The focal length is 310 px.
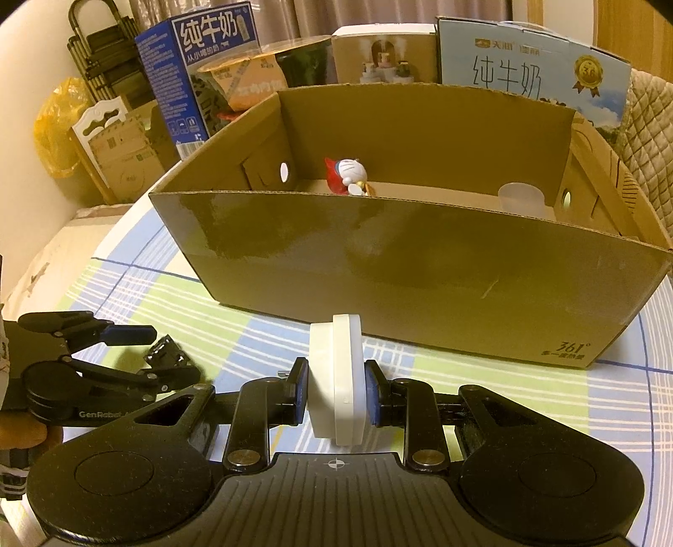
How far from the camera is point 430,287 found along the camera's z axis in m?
0.171

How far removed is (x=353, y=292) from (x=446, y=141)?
212 mm

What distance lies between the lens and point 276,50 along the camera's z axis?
30.5cm

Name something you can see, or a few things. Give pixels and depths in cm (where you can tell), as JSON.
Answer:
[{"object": "translucent cup", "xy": [522, 200], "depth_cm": 28.1}, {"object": "white plug adapter", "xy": [337, 383], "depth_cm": 12.5}, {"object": "yellow bag", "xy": [55, 122]}, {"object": "box stand milk cartons", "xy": [195, 83]}, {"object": "open cardboard box", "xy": [421, 269], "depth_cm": 16.3}]

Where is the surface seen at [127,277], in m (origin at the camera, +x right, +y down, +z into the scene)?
(-0.265, -0.018, 0.338)

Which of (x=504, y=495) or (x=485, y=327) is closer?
(x=504, y=495)

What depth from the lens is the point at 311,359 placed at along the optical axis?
5.44 inches

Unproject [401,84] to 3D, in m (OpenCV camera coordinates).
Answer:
(0.065, -0.205, 0.258)

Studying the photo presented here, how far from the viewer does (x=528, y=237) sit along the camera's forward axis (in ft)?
0.398

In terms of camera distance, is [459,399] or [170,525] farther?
[459,399]

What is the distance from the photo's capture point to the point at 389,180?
0.357 metres

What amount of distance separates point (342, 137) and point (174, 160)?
980 millimetres

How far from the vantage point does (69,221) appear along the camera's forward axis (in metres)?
1.177

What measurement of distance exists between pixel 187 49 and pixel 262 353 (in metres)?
0.459

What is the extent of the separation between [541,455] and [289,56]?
42.7 cm

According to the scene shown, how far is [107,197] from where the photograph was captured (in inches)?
43.32

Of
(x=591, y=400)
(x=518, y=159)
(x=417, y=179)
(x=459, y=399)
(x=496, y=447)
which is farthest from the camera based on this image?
(x=417, y=179)

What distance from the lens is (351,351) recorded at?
13.8 cm
